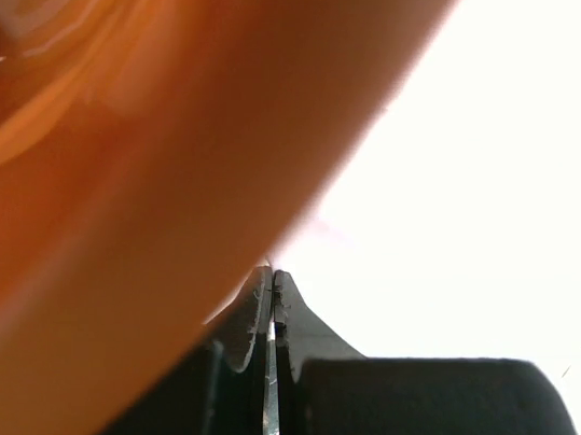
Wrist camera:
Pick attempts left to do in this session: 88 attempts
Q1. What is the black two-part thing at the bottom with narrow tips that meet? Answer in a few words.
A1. The gripper's jaws

Q2. Where along the depth axis is the spot at pixel <472, 178>, counting from the camera? I need it in cm.
A2. 24.9 cm

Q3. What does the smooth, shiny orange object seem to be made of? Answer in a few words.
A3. Shiny plastic

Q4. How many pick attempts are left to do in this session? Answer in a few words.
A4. 88 attempts

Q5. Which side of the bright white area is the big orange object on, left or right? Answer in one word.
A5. Left

